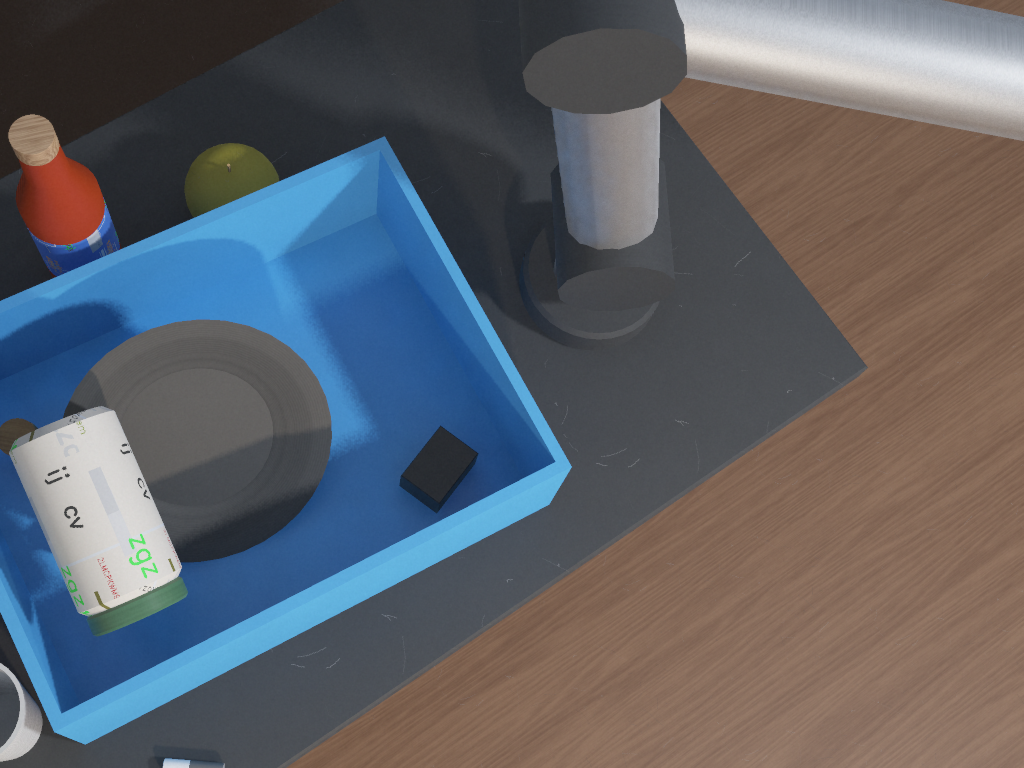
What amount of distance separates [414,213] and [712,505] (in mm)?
1118

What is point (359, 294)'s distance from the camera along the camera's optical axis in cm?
117.8

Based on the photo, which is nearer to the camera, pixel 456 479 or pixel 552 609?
pixel 456 479

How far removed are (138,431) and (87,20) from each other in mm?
576

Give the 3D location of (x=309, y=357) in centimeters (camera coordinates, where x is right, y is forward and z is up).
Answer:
(-16.7, 115.6, 2.2)

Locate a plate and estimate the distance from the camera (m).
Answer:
[216, 430], 1.061 m

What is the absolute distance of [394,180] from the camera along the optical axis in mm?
1094

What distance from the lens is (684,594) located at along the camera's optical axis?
204.1cm

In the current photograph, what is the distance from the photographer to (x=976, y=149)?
7.661ft

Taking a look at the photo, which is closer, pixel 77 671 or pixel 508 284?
pixel 77 671

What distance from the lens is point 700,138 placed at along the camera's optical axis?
2281mm

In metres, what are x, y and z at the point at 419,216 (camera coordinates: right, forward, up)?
(-0.071, 1.079, 0.129)

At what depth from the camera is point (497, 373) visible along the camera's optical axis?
1070 mm

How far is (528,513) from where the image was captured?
113.0cm

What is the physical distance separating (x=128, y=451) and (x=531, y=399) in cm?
29.1

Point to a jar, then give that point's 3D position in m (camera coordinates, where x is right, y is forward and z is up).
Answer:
(99,519), at (-0.277, 0.940, -0.091)

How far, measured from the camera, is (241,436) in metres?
1.070

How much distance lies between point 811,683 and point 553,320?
1.067m

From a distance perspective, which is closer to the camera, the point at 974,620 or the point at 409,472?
the point at 409,472
